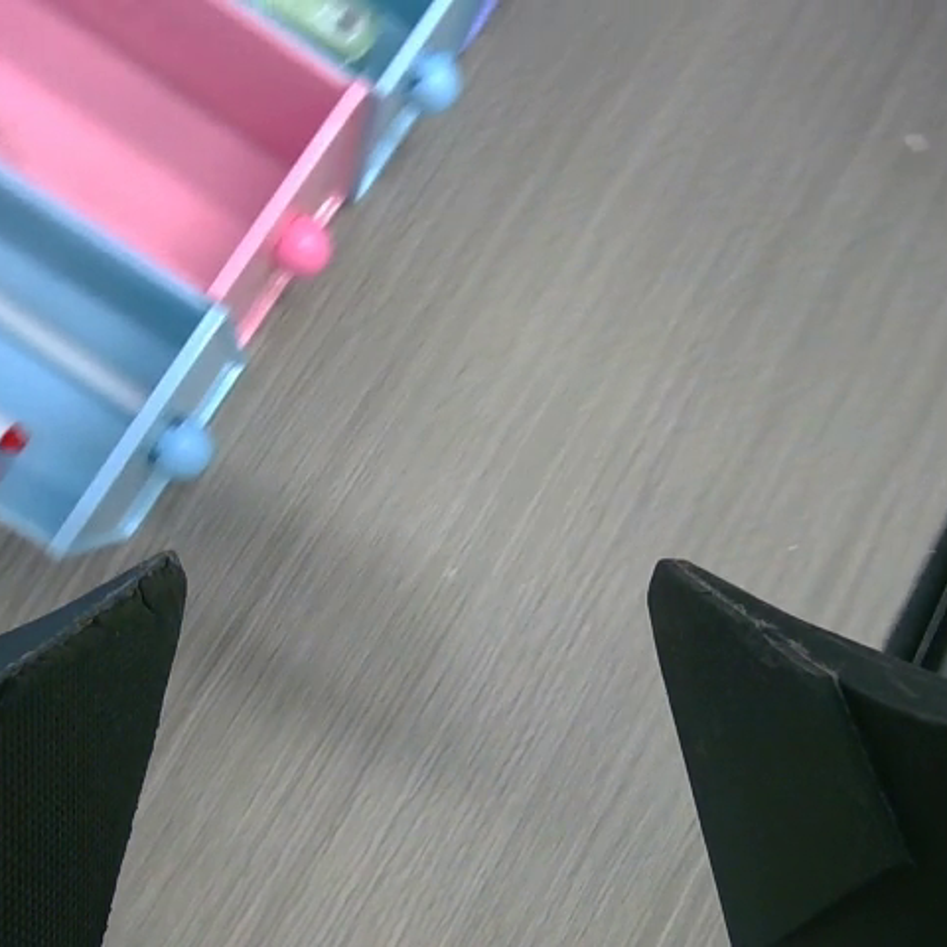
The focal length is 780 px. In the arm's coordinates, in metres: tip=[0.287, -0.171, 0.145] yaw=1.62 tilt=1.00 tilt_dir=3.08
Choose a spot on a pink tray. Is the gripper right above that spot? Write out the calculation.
Pink tray: at (174, 119)
Where the gripper would land: (364, 568)
Gap right in the picture ≈ -0.069 m
Gap up in the picture ≈ 0.156 m
Picture right, in the arm's axes = (cos(yaw), sin(yaw)) = (cos(1.62), sin(1.62)) = (-0.049, 0.999)
Picture up, in the arm's axes = (-sin(yaw), cos(yaw)) = (-0.999, -0.049)
Move = gap right × picture right + gap up × picture up = -0.069 × (-0.049, 0.999) + 0.156 × (-0.999, -0.049) = (-0.152, -0.077) m
New position = tip + move = (0.287, -0.171) + (-0.152, -0.077) = (0.135, -0.248) m
Length of the move = √((-0.152)² + (-0.077)²) = 0.170 m
Lined up (within 0.02 m)? 0.170 ≥ 0.02, so no
